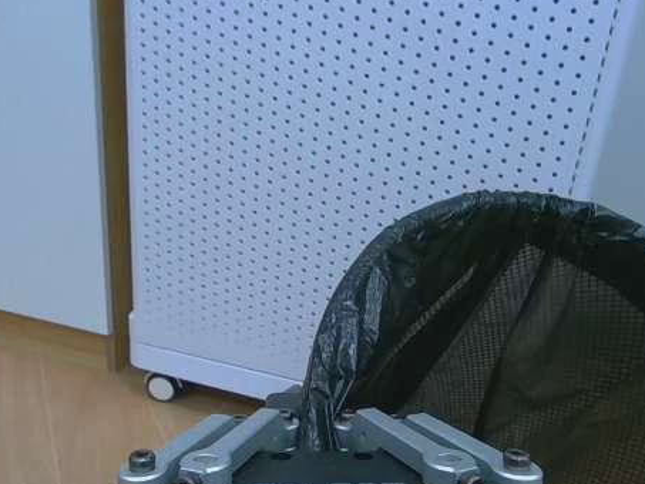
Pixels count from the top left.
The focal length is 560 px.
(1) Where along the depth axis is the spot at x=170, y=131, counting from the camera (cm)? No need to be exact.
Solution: It's about 69 cm away.
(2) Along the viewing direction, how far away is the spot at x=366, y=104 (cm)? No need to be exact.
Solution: The spot at x=366, y=104 sits about 61 cm away.
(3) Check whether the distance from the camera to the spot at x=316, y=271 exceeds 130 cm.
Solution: No.
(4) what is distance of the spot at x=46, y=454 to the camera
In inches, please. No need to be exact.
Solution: It's 28 in away.
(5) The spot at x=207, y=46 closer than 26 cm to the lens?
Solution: No.
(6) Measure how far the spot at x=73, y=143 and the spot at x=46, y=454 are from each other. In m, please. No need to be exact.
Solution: About 0.42 m, straight-line.
